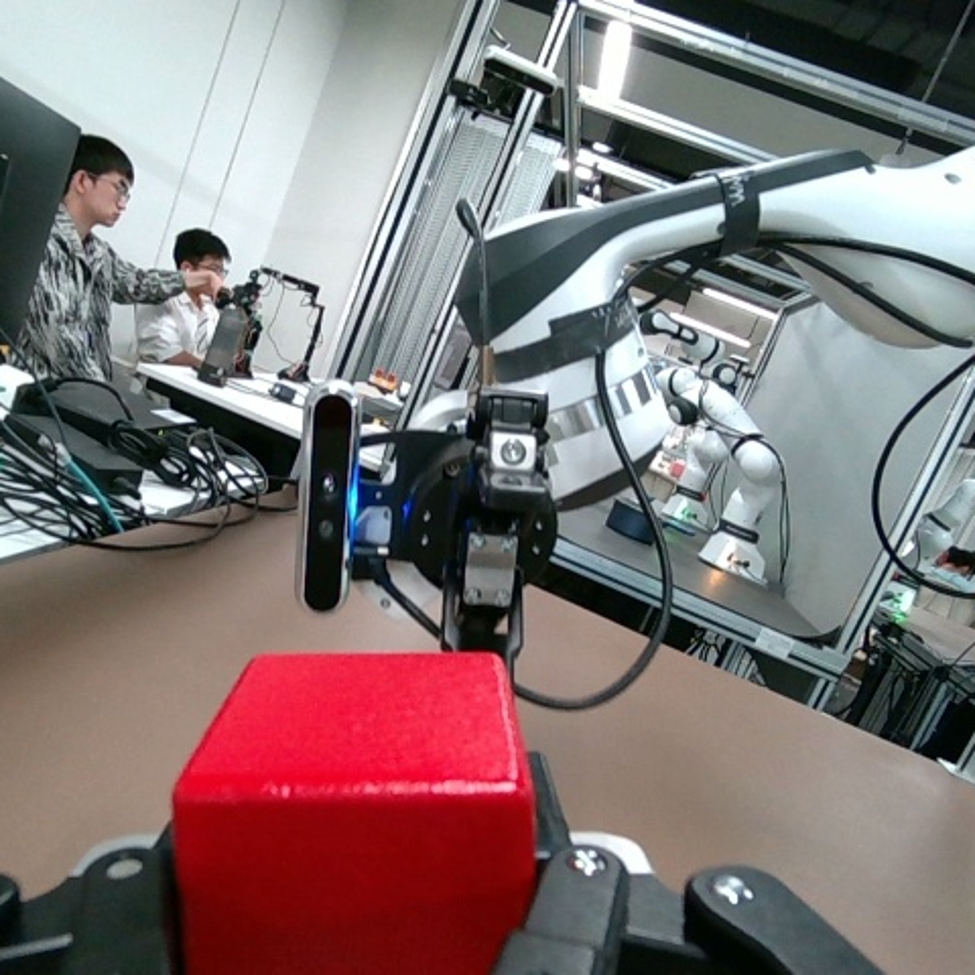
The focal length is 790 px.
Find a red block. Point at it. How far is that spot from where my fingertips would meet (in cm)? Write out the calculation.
Where the fingertips would meet: at (375, 794), depth ≈ 16.4 cm
Red block: at (358, 803), depth ≈ 10.1 cm
Ahead = object depth - fingertip depth = 10.1 - 16.4 = -6.3 cm
Right of the fingertips ≈ 0.2 cm
Down from the fingertips ≈ -2.3 cm
Straight-line distance = sqrt(ahead^2 + right^2 + down^2) = sqrt((-6.3)^2 + 0.2^2 + (-2.3)^2) = 6.7 cm
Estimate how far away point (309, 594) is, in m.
0.358
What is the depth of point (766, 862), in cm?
69.2
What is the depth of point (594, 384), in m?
0.476
